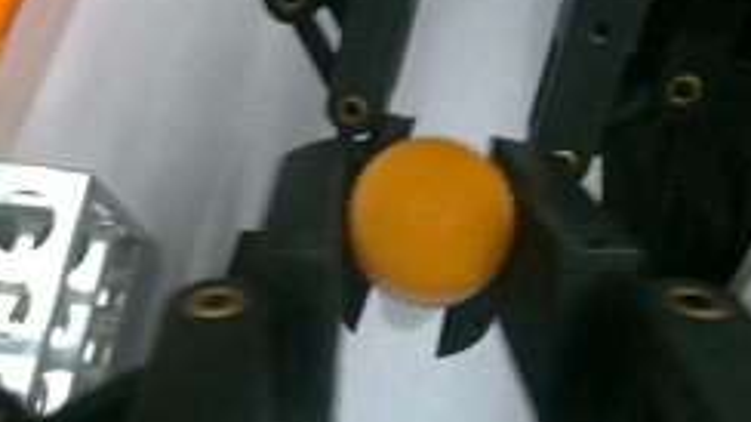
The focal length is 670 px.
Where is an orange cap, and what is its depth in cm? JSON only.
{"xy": [432, 220], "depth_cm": 8.5}
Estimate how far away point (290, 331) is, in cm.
7.6
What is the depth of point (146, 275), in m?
0.256
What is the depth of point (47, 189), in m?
0.190
